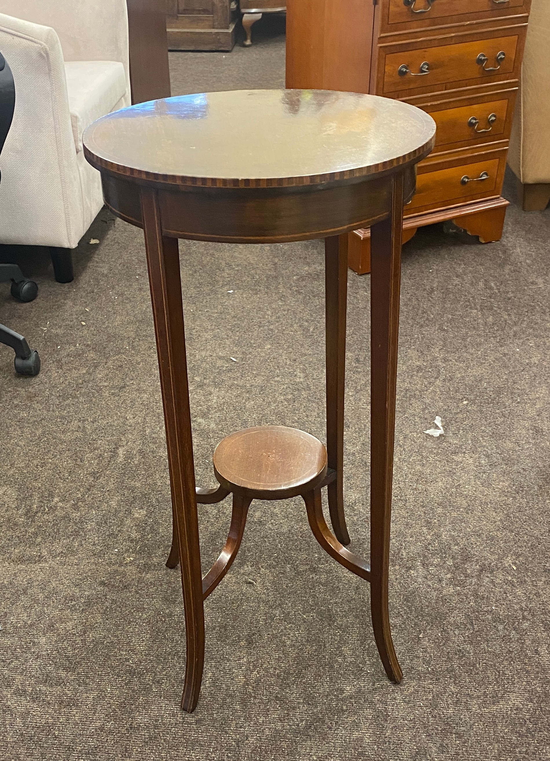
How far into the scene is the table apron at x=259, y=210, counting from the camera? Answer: 1.297 metres.
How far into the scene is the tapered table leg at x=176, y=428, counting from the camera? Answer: 1.469 metres.
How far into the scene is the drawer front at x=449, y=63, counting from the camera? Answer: 2.682 metres.
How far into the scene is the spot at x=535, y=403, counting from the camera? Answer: 2.331 metres.
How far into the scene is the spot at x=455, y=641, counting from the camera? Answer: 1.732 metres.
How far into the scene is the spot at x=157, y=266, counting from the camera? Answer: 1.368 metres.
